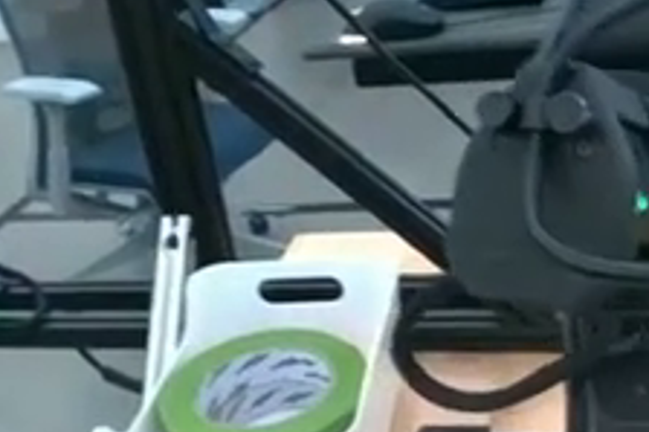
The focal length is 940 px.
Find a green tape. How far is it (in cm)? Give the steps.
Pixel: (262, 395)
Opposite edges: (160, 388), (360, 388)
Apparent size = 360 − 160 = 200 px
Real size ≈ 11.7 cm
Depth = focal length × real size / apparent size = 940 × 11.7 / 200 = 55.0 cm
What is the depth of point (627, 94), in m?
0.303
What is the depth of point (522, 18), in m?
1.126
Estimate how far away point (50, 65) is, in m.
2.366
